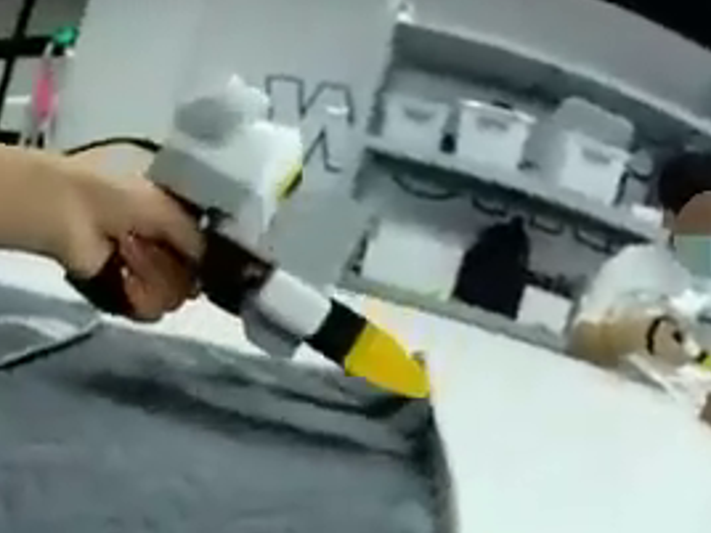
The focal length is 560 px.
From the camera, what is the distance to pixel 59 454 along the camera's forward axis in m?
0.185

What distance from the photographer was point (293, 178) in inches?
12.44

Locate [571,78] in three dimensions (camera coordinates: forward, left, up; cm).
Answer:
(217.4, -89.4, 84.0)

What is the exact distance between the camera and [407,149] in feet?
7.210

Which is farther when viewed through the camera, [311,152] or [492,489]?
[311,152]

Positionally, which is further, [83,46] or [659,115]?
[83,46]

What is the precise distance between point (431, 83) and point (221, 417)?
266.4 cm

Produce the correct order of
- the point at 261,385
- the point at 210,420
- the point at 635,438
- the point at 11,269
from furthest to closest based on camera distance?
1. the point at 11,269
2. the point at 635,438
3. the point at 261,385
4. the point at 210,420

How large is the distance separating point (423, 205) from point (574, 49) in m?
1.232

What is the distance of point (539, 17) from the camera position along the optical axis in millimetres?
2732

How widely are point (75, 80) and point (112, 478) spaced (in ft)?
10.119

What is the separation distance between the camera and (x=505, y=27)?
2749mm

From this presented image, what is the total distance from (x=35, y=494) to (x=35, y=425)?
5.9cm

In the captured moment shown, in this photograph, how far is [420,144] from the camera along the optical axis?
232.5cm

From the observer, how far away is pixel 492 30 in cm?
275.5

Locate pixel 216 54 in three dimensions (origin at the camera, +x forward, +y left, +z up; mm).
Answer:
(2840, 703, 1183)

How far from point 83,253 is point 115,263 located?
0.020m

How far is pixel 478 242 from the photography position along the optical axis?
2.509m

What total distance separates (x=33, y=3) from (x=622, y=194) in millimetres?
3992

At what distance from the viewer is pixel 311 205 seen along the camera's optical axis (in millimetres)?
2096

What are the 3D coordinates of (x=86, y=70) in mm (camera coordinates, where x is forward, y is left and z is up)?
(2686, 1381, 1151)

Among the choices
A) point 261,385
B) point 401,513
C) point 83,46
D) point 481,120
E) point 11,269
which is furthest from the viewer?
point 83,46

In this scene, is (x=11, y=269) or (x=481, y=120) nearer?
(x=11, y=269)
